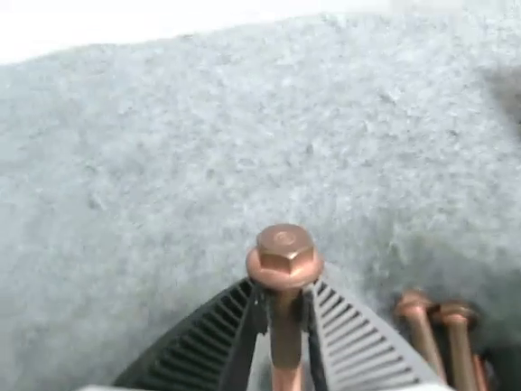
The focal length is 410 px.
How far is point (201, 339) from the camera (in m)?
0.093
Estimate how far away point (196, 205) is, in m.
0.248
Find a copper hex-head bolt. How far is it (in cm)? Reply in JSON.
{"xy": [456, 315], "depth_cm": 17.7}
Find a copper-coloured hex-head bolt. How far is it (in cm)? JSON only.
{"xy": [285, 261], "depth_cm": 9.9}
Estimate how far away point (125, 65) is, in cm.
36.3
